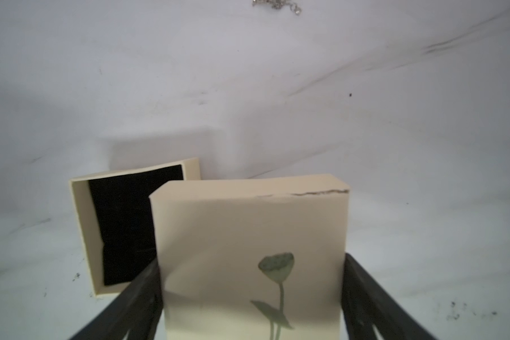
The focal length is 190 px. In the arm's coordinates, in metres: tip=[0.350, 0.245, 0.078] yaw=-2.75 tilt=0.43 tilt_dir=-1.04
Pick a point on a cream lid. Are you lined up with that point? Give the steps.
Cream lid: at (247, 229)
Going straight down, the gripper lands at: (247, 271)
Gap right in the image ≈ 0.000 m
Gap up in the image ≈ 0.026 m
Image right, in the arm's axes = (cos(yaw), sin(yaw)) = (cos(-2.75), sin(-2.75)) = (-0.924, -0.382)
Image up, in the arm's axes = (-sin(yaw), cos(yaw)) = (0.382, -0.924)
Move = gap right × image right + gap up × image up = 0.000 × (-0.924, -0.382) + 0.026 × (0.382, -0.924) = (0.010, -0.024) m
Goal = tip + move = (0.350, 0.245) + (0.010, -0.024) = (0.360, 0.221) m
Distance to move = √(0.010² + (-0.024)²) = 0.026 m
Lined up (within 0.02 m)? 0.026 ≥ 0.02, so no
